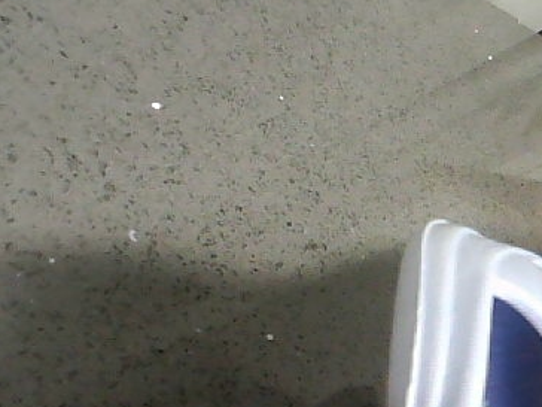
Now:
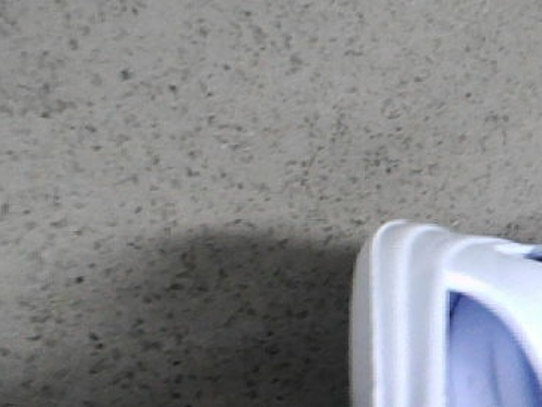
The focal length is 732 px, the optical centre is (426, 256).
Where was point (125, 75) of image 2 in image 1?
out of view
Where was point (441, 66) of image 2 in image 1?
[267, 195]
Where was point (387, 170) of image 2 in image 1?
[206, 296]
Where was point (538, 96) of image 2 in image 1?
[362, 224]
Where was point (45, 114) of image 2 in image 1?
out of view
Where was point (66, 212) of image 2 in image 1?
out of view
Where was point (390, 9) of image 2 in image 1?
[218, 141]
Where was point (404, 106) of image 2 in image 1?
[227, 233]
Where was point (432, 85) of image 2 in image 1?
[257, 213]
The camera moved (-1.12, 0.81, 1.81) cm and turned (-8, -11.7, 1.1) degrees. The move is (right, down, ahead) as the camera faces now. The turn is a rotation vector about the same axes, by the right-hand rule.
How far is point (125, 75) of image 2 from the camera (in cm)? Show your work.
In image 1: out of view, so can't triangulate
Depth by eye: about 21.7 cm
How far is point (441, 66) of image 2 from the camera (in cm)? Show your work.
In image 1: (267, 195)
Lens distortion: small
Without the rotation = (267, 195) rotated by (8, 11.7, -1.1) degrees = (415, 94)
Parallax in y = 94 - 66 = 28 px
Pixels from centre = 94 - 256 = -162 px
Depth = (focal length * move down - pixels from centre * move ahead) / parallax = (732 * 0.81 - (-162) * 1.81) / 28 = (592.92 - (-293.22)) / 28 = 886.14 / 28 = 31.6 cm
